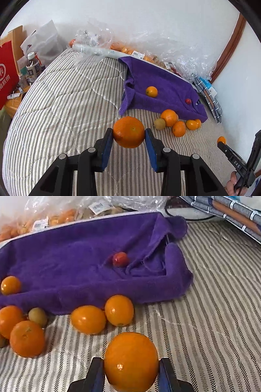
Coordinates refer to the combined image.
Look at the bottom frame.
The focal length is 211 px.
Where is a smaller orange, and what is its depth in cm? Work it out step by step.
Pixel: (131, 362)
Edges: (103, 363), (158, 363)
Apparent size = 158 − 103 = 55 px
True size ≈ 3.0 cm
Depth = focal length × true size / apparent size = 211 × 3.0 / 55 = 11.5 cm
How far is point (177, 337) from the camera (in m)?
0.206
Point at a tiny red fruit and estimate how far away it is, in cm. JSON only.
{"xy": [119, 259], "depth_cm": 28.7}
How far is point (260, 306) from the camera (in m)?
0.216
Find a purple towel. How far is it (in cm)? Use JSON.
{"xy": [76, 269], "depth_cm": 31.6}
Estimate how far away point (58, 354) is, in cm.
21.4
